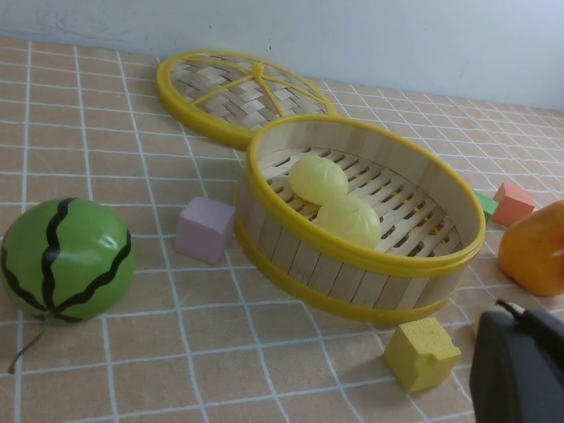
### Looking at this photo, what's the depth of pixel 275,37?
73.0 centimeters.

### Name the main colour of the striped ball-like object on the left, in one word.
Green

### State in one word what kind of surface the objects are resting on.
Tiles

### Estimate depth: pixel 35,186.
43.7 centimeters.

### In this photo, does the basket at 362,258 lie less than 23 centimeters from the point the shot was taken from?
No.

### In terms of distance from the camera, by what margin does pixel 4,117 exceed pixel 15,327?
17.3 centimeters.

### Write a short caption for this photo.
Toy steamer basket and colourful blocks

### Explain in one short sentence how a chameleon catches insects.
A chameleon catches insects by shooting out its long, sticky tongue.

